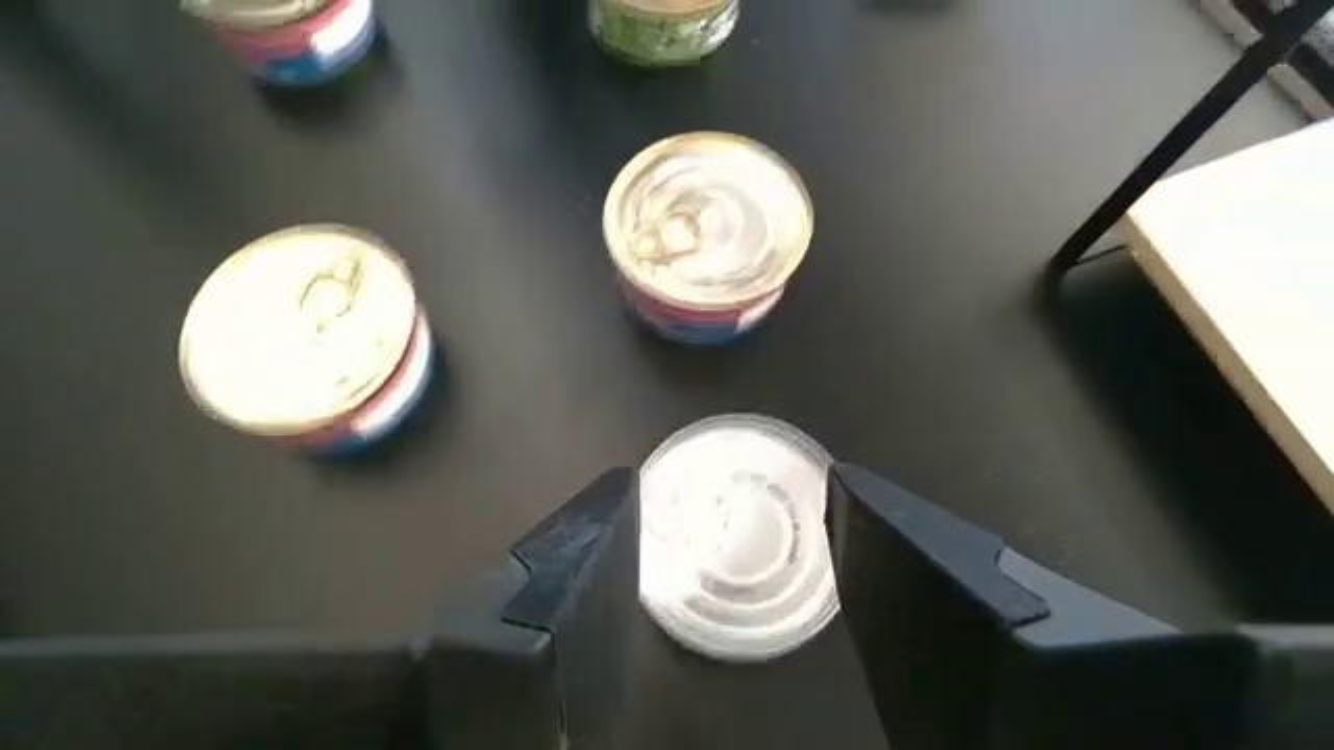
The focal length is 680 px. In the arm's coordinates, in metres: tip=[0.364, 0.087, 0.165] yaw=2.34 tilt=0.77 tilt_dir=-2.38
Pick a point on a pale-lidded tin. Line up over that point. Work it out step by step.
Pale-lidded tin: pixel (734, 546)
Spot straight below the gripper: (710, 591)
Offset right in the picture ≈ 0.008 m
Offset up in the picture ≈ 0.016 m
Picture right, in the arm's axes = (cos(yaw), sin(yaw)) = (cos(2.34), sin(2.34)) = (-0.696, 0.718)
Picture up, in the arm's axes = (-sin(yaw), cos(yaw)) = (-0.718, -0.696)
Move = offset right × picture right + offset up × picture up = 0.008 × (-0.696, 0.718) + 0.016 × (-0.718, -0.696) = (-0.017, -0.005) m
Target = tip + move = (0.364, 0.087) + (-0.017, -0.005) = (0.347, 0.082) m
Length of the move = √((-0.017)² + (-0.005)²) = 0.018 m
Lined up before the move (within 0.02 m)? 0.018 < 0.02, so yes
